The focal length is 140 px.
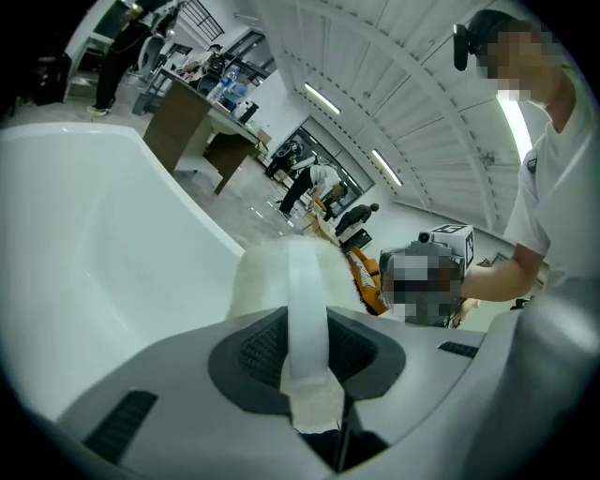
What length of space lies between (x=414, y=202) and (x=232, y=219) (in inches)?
189.20

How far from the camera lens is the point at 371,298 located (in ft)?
7.075

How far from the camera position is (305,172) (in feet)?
7.464

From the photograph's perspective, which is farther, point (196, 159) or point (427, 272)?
point (196, 159)

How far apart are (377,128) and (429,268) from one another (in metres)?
4.085

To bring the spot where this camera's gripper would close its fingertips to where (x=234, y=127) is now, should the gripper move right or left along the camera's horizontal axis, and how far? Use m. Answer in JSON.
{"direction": "left", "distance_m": 0.465}

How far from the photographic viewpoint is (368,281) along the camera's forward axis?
2.431 metres

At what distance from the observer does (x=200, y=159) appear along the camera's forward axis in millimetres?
1139

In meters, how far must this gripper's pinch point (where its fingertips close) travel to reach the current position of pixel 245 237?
1.322

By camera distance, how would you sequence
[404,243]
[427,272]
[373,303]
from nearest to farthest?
[427,272]
[373,303]
[404,243]

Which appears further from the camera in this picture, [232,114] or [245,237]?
[245,237]

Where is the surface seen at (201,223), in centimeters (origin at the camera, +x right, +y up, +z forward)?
(-21.6, 3.2, 26.3)

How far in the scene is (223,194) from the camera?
1.493 m

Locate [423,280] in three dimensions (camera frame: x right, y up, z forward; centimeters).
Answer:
(14.2, -5.0, 13.4)

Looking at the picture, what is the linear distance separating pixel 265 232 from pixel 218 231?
1.434 metres

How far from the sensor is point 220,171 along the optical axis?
1.267 metres

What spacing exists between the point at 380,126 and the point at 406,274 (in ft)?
13.305

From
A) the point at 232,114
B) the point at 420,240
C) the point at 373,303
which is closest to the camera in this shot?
the point at 420,240

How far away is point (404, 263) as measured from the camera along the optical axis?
0.475 feet

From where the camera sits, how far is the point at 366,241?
4275mm

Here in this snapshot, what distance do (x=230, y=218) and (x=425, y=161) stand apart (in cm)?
375.9

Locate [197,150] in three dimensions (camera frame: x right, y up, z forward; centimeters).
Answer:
(-103.3, 86.6, 106.5)

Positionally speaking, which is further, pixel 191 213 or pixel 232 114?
pixel 232 114

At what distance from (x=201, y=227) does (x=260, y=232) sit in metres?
1.353

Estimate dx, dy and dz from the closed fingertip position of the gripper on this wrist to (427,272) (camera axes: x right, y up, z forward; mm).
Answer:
(140, 13, 23)

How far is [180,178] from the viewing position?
1.045m

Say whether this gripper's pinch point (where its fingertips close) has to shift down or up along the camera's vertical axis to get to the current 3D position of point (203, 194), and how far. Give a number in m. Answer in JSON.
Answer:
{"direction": "up", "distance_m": 0.489}
